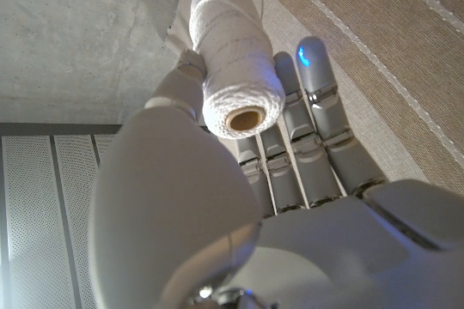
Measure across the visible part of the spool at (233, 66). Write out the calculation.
Physical span ≈ 4.0 cm
Endpoints: (207, 71), (272, 60)
Span in the image = √((272 - 207)² + (71 - 60)²) = 66 px
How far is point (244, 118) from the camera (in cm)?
12.0
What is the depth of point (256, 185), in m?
0.128
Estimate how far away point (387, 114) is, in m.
0.398
